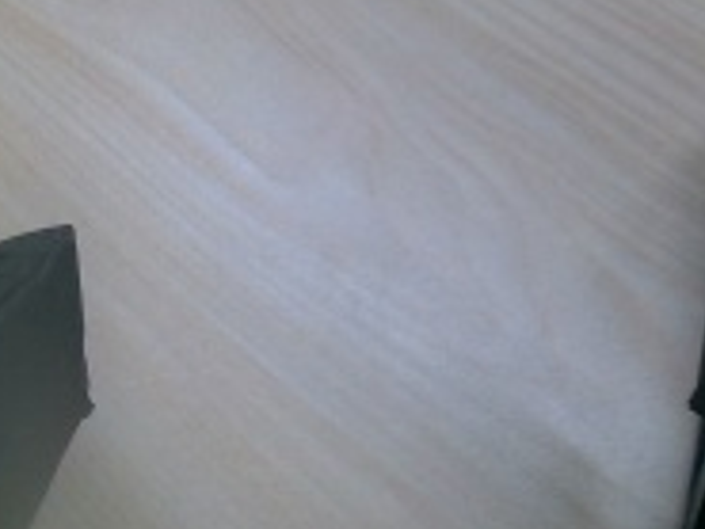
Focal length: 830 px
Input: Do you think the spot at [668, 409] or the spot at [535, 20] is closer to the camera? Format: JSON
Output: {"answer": "spot at [668, 409]"}
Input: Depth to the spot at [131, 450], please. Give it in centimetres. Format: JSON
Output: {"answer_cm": 16.0}
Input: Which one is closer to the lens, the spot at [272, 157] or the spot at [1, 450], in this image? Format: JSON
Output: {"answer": "spot at [1, 450]"}
